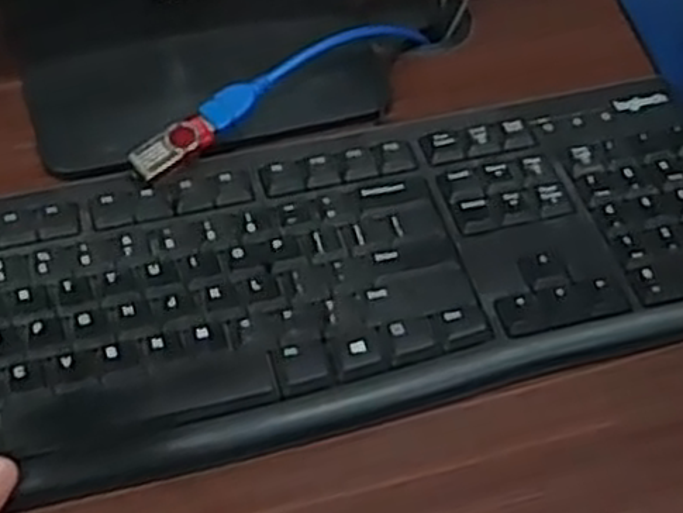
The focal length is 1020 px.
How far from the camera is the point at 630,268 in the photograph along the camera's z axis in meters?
0.468

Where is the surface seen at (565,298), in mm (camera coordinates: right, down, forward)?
(99, 18, 458)

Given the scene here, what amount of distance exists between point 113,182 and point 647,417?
10.36 inches

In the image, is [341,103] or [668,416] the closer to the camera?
[668,416]

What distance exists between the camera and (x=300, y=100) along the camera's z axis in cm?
54.0

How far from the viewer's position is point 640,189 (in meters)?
0.497

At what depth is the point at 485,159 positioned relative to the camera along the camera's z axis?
50.5 cm

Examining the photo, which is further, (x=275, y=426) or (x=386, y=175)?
(x=386, y=175)

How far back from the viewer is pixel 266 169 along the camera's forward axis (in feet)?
1.629

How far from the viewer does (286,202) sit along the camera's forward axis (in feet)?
1.590

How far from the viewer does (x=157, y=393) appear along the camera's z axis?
16.68 inches

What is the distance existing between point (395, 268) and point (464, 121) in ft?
0.326

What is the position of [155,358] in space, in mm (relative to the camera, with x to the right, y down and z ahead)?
(-78, 43, 430)

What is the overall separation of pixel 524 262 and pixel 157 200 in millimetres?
174

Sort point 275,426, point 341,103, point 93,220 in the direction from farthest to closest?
1. point 341,103
2. point 93,220
3. point 275,426

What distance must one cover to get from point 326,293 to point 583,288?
0.377 ft

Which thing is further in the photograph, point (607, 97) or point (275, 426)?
point (607, 97)

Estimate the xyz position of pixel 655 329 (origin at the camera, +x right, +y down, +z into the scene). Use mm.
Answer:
(137, 31, 454)

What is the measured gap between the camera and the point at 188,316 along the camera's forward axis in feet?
1.453

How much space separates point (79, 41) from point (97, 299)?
0.746ft

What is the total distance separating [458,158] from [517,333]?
102 millimetres

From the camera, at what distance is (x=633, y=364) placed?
44.4 centimetres

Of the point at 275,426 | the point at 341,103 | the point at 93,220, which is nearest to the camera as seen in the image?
the point at 275,426
